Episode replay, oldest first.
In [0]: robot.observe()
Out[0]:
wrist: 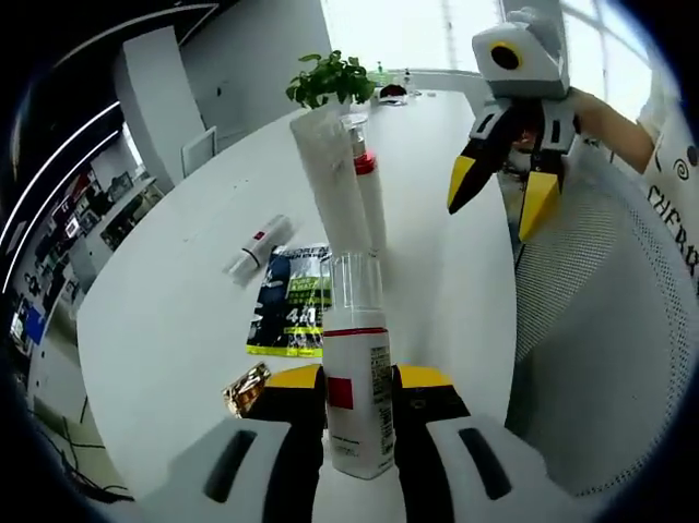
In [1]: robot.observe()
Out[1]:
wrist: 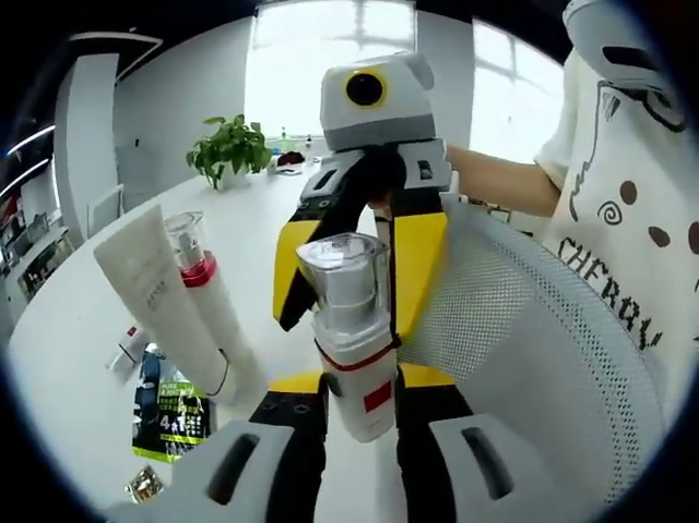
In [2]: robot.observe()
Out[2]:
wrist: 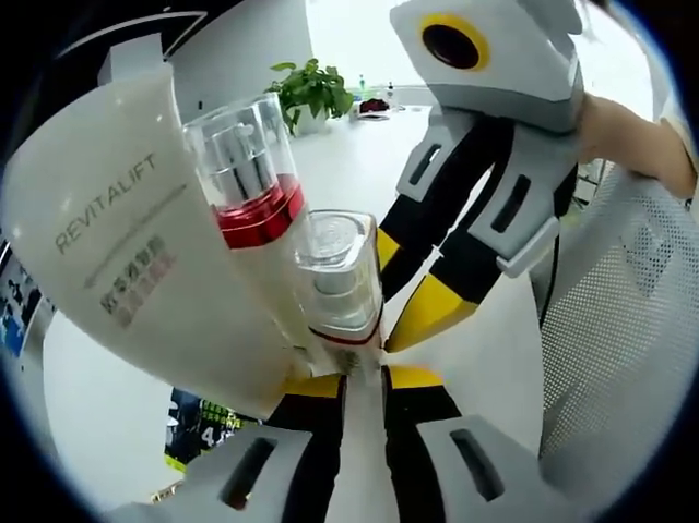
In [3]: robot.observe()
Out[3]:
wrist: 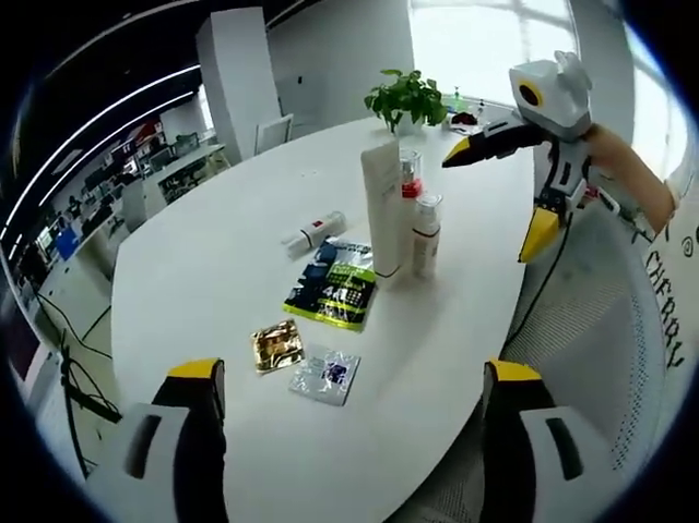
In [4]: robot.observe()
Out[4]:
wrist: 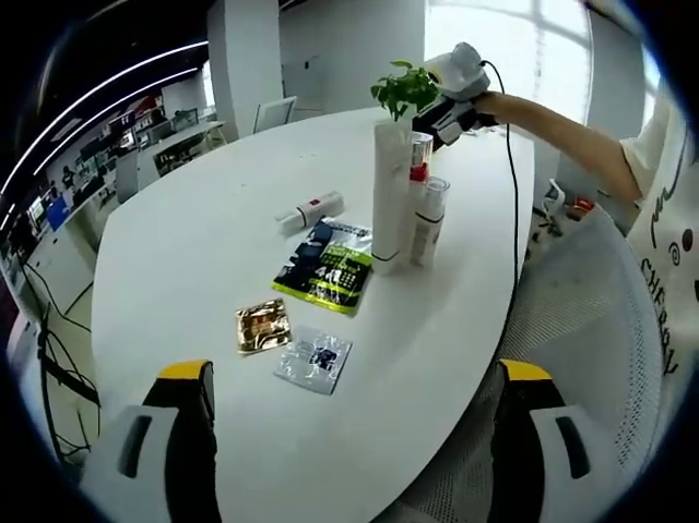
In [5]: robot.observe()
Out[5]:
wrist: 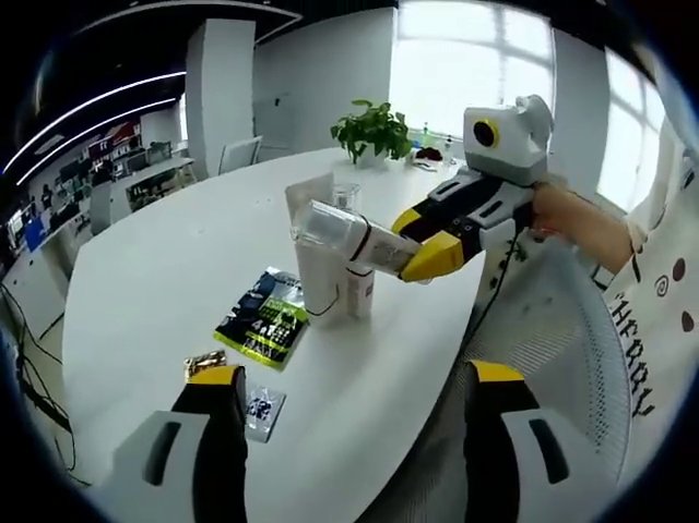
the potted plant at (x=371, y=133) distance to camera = 88.7 centimeters
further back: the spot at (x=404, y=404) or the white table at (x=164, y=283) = The white table at (x=164, y=283)
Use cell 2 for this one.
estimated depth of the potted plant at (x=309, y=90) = 65.0 centimeters
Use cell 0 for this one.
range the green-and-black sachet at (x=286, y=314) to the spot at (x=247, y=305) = 6.3 centimeters
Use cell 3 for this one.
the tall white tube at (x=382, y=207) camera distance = 21.9 centimeters
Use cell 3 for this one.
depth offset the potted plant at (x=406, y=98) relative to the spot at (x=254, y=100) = -134.3 centimeters
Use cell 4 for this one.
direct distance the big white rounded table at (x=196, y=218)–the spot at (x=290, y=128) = 75.3 centimeters
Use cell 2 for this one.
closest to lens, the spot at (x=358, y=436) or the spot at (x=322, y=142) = The spot at (x=358, y=436)
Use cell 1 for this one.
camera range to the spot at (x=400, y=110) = 12.3 centimeters
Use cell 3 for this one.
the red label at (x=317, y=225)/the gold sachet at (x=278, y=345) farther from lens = The red label
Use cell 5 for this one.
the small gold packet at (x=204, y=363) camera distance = 22.5 centimeters
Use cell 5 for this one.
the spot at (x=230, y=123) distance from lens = 218.7 centimeters
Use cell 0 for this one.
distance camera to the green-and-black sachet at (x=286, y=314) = 24.6 centimeters
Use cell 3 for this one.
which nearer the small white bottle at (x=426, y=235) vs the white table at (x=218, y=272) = The small white bottle
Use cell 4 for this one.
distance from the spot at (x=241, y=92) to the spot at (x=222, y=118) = 46.0 centimeters
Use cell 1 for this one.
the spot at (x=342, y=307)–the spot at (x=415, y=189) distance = 6.4 centimeters
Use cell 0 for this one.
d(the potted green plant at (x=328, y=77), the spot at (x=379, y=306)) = 97.7 centimeters
